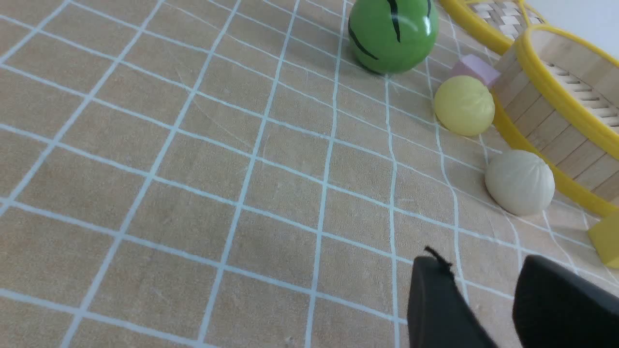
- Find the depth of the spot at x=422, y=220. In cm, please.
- about 28.6 cm
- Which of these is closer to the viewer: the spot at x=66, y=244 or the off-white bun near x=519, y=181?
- the spot at x=66, y=244
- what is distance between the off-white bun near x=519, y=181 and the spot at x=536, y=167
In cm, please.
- about 1.6 cm
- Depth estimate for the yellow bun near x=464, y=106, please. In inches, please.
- about 14.2 in
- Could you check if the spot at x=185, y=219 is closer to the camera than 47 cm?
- yes
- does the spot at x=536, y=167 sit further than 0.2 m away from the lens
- yes
